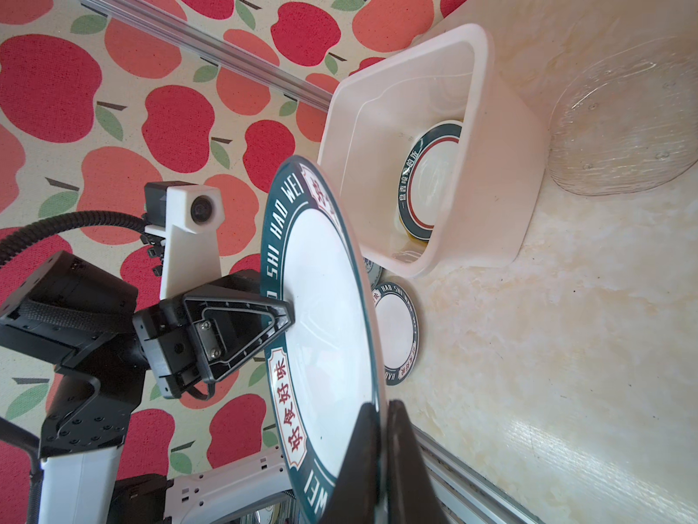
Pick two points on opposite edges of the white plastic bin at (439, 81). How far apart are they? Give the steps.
Physical size: about 27.2 cm
Edges: (390, 57), (491, 266)
Size in the image = sqrt((491 - 390)^2 + (266 - 57)^2) = 232 px
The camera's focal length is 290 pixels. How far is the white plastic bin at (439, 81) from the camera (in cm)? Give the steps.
Depth = focal length * physical size / size in the image = 290 * 27.2 / 232 = 34.0 cm
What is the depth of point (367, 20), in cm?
60.3
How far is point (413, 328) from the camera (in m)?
0.516
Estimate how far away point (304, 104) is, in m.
0.854
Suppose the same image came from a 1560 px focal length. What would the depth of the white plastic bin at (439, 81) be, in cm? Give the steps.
Depth = focal length * physical size / size in the image = 1560 * 27.2 / 232 = 182.9 cm
